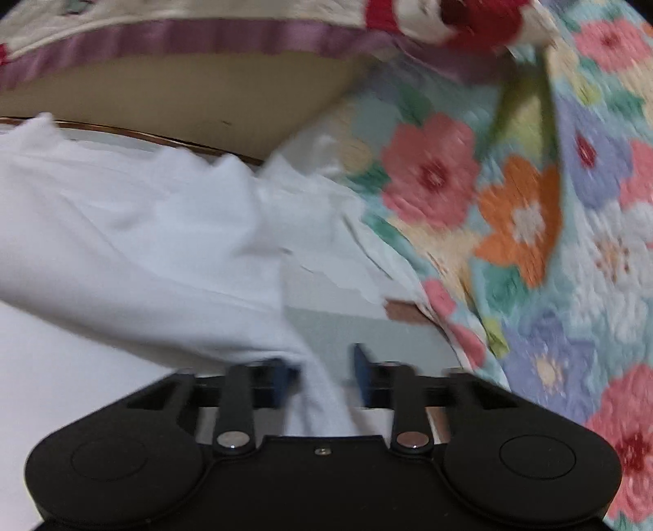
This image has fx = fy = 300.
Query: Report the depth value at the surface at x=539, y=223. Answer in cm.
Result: It's 31.2 centimetres away.
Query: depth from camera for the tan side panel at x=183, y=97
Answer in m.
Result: That's 0.293 metres.
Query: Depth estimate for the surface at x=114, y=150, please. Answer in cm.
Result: 25.8 centimetres from the camera.
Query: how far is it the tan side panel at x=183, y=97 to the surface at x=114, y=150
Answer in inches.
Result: Straight line: 4.1 inches.
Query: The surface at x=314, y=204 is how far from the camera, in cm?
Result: Roughly 32.8 centimetres from the viewpoint.
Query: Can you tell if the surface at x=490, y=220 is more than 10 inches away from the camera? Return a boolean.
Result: True
